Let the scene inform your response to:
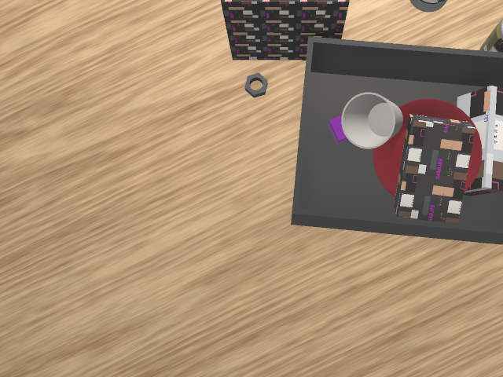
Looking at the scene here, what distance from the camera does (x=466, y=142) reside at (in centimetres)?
125.9

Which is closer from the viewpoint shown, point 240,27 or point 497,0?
point 240,27

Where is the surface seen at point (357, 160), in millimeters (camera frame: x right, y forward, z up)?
(196, 1453, 51)

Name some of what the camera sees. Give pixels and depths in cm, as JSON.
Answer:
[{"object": "cup", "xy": [370, 120], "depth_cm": 134.9}]

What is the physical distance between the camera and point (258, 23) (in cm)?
130.2

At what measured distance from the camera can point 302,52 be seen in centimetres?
144.2

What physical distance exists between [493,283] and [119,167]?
71.3cm

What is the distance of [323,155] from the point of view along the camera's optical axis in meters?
1.46

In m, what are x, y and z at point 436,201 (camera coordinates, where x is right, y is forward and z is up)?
(0.302, 1.287, -0.021)

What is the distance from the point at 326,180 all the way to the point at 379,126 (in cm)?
16.0

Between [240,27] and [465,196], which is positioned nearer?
[240,27]

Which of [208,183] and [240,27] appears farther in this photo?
[208,183]

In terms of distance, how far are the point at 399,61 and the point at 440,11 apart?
0.20 meters

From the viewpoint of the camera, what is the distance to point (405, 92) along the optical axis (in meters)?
1.47

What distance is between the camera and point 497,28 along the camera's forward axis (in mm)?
1350

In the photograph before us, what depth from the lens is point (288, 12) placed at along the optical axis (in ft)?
4.11

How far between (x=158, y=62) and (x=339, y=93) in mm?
349

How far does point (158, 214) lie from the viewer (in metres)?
1.46
